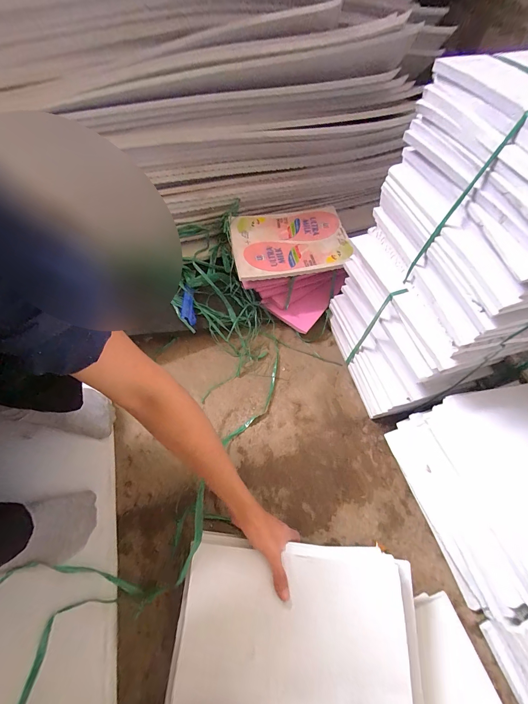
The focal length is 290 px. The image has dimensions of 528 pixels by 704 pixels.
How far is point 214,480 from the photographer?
0.354 metres

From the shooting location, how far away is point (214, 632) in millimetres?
359

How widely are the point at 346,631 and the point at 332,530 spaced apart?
147mm

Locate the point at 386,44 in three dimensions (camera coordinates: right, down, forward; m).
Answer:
(0.235, -0.588, 0.554)

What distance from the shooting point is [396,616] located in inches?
13.70

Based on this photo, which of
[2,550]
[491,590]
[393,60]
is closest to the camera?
[2,550]

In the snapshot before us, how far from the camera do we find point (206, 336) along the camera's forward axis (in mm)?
637

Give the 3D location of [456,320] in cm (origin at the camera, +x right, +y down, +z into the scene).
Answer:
(25.0, -4.0, 37.7)

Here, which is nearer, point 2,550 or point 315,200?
point 2,550

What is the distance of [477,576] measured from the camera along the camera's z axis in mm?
428

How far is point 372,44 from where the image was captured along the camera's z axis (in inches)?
21.33

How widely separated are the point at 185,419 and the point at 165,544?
0.933ft

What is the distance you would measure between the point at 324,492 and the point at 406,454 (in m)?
0.165

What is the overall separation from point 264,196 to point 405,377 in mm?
539

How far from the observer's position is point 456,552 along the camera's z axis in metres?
0.456

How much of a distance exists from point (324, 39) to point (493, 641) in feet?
3.314

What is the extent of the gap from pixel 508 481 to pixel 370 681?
307 mm

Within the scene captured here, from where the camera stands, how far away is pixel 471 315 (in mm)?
357

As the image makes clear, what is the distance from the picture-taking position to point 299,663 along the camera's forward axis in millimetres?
341

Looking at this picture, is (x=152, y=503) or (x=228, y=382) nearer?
(x=152, y=503)

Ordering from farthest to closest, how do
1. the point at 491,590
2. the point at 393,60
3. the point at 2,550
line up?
the point at 393,60 → the point at 491,590 → the point at 2,550

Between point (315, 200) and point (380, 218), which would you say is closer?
point (380, 218)

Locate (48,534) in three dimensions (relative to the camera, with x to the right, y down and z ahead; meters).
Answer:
(-0.303, 0.256, 0.407)
